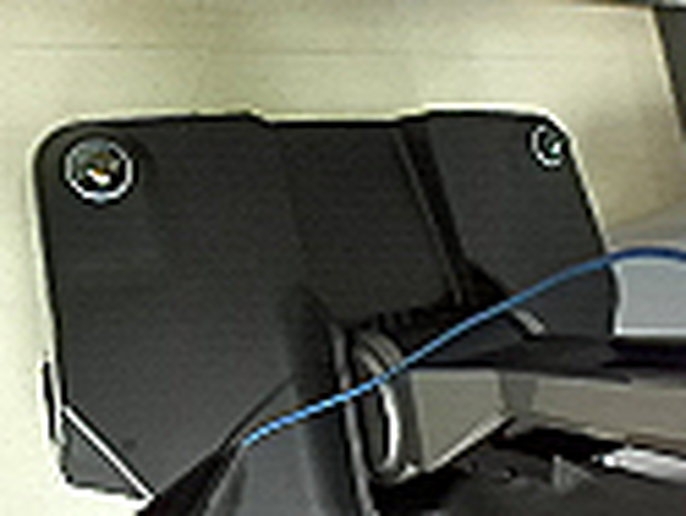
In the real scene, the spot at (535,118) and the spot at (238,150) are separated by 397 mm, point to point.
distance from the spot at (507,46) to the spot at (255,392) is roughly 948 mm
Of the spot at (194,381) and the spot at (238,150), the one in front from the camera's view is the spot at (194,381).
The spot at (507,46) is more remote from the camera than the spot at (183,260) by 626 mm.
